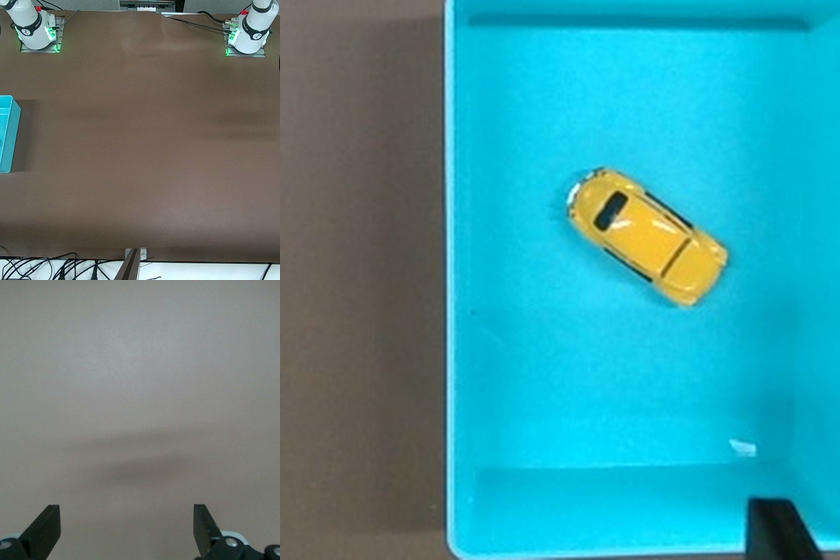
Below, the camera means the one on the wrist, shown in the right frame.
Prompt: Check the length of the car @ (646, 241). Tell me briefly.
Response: 10.4 cm.

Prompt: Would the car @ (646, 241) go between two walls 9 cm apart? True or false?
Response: true

